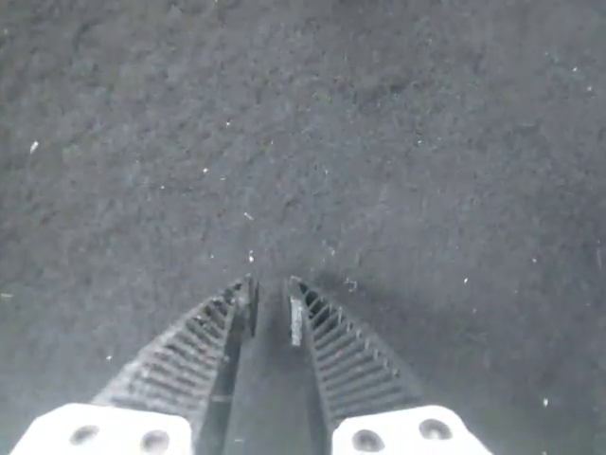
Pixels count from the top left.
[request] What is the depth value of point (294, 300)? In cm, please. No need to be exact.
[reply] That's 12 centimetres.
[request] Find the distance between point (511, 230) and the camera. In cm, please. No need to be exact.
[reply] It's 14 centimetres away.
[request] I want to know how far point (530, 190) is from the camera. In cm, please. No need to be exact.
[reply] The depth is 14 centimetres.
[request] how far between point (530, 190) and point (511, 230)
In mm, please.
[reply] I'd say 16 millimetres.
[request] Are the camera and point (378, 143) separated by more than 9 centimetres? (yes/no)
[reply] yes
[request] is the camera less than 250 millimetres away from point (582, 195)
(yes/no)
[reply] yes
